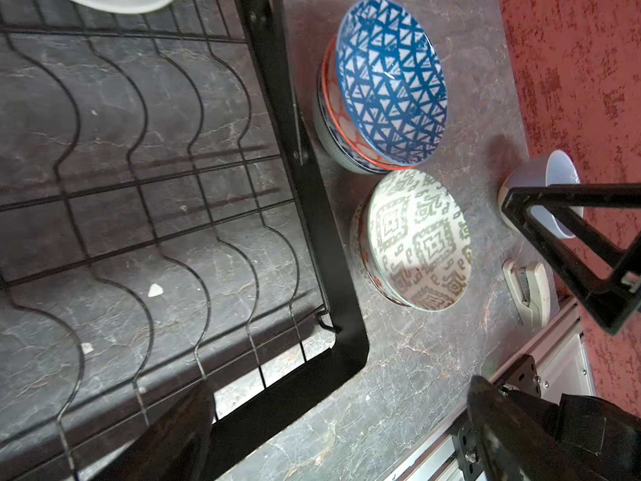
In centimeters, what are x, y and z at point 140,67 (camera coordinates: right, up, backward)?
(-13.1, 11.9, -20.9)

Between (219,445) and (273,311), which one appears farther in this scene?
(273,311)

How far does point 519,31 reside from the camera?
0.490 m

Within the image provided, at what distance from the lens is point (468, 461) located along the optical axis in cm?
32.2

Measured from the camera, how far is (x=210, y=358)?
21.5 cm

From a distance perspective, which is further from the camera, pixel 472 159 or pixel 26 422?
pixel 472 159

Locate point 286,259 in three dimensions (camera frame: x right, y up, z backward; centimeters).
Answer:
(-3.0, -1.6, -24.8)

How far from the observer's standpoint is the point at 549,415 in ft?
0.906

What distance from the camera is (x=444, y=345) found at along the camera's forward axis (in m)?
0.332

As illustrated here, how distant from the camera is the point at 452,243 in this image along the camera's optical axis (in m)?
0.257

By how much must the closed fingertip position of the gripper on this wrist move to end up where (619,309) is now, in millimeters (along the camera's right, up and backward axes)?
(129, 21, -18)

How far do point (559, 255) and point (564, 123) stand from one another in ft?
1.660

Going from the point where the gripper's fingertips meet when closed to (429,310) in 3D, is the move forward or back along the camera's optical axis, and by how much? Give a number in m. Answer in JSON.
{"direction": "forward", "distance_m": 0.115}

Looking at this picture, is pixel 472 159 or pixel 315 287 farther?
pixel 472 159

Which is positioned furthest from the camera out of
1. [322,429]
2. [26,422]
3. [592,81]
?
[592,81]

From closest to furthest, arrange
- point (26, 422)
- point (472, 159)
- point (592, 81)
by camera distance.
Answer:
point (26, 422)
point (472, 159)
point (592, 81)

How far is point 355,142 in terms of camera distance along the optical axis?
19.8 centimetres

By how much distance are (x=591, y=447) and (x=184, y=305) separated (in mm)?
388

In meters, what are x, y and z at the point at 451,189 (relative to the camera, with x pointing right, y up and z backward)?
(0.182, 0.066, -0.362)

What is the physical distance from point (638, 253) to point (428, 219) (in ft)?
0.552

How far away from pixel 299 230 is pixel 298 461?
19.1cm

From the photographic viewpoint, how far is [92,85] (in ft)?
0.643

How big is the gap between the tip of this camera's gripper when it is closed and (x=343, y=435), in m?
0.210

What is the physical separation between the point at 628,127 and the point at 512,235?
0.243 m

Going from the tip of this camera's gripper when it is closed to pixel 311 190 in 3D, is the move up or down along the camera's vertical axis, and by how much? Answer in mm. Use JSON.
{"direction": "up", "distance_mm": 86}

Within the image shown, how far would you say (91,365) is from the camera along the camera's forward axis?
186mm

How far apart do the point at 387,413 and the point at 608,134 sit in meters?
0.551
